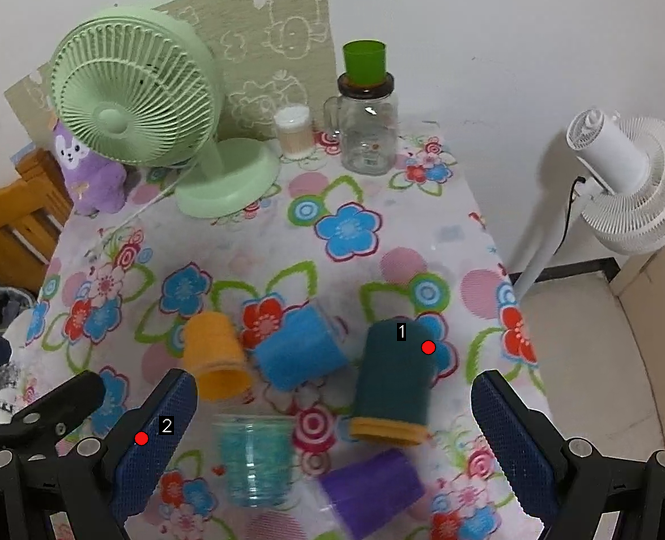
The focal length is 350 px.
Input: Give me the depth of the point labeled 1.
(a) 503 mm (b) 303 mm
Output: (b)
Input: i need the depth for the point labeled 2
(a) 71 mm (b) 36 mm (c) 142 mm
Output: (a)
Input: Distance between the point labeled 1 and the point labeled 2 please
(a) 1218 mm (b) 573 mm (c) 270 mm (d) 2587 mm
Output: (c)
